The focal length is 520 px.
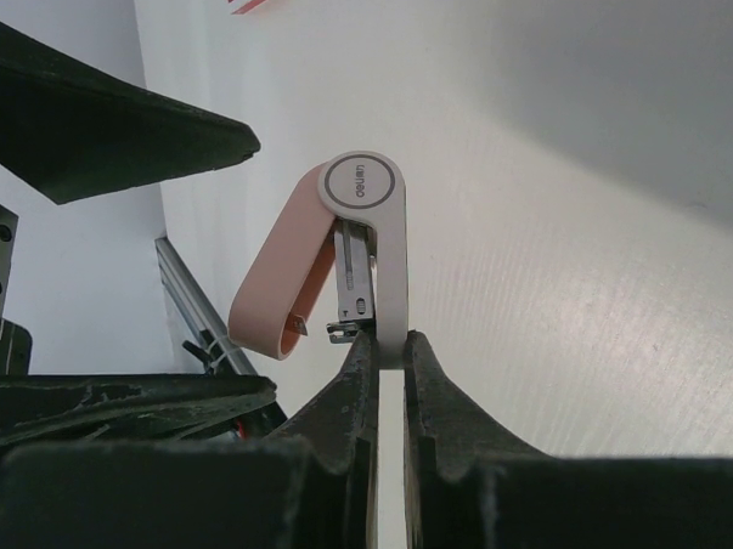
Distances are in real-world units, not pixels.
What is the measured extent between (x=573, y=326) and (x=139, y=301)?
2.558 ft

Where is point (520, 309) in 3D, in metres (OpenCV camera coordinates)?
(0.060, 0.013, 0.199)

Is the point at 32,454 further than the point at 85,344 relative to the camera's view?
No

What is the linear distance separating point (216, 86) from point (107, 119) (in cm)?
28.2

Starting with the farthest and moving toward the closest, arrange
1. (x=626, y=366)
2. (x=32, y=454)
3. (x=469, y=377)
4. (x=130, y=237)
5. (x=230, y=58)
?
(x=130, y=237) > (x=230, y=58) > (x=469, y=377) > (x=626, y=366) > (x=32, y=454)

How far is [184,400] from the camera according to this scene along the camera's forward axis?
12.8 cm

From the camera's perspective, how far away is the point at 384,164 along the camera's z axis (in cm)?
15.9

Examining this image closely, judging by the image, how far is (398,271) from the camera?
0.141m

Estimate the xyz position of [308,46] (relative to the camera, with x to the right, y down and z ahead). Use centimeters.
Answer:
(-3.1, -12.4, 28.7)

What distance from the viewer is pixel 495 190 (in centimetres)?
19.6

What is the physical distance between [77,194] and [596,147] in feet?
0.573

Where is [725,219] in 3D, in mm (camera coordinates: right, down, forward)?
(93, -14, 129)

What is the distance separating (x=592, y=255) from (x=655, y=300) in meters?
0.024

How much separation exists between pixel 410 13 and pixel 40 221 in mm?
648

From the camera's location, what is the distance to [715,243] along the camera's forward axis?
0.132 metres

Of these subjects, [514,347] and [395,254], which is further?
[514,347]

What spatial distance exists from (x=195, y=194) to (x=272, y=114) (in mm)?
241

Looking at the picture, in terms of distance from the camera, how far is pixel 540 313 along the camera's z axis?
191mm

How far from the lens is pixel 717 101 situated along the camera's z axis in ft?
0.407

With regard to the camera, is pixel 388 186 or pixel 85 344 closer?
pixel 388 186

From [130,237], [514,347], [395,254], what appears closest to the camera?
[395,254]

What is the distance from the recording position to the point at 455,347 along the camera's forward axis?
241mm

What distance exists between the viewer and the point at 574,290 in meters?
0.175
